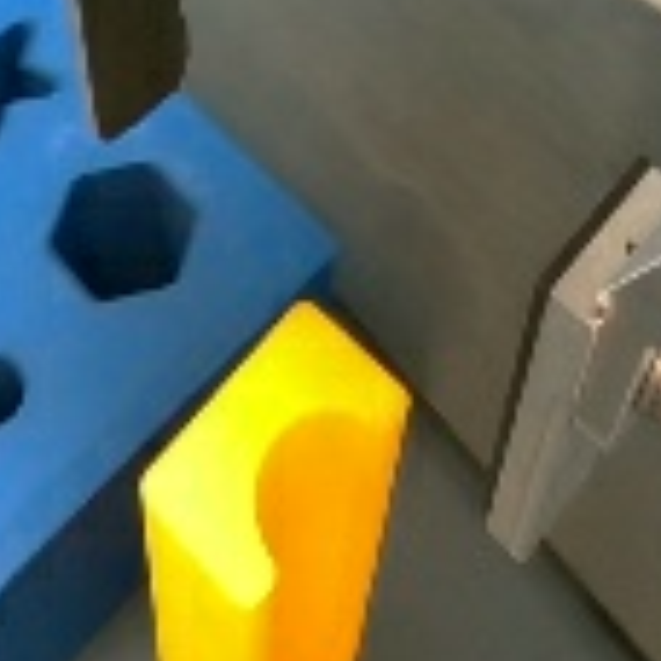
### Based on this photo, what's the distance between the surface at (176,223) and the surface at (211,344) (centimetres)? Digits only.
4.8

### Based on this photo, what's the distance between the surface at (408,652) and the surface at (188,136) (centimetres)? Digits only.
13.4

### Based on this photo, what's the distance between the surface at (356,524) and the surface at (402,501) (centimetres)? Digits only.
9.0

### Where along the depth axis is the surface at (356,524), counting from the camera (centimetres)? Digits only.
19.5

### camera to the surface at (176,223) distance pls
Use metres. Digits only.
0.279

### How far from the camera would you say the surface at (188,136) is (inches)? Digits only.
11.1

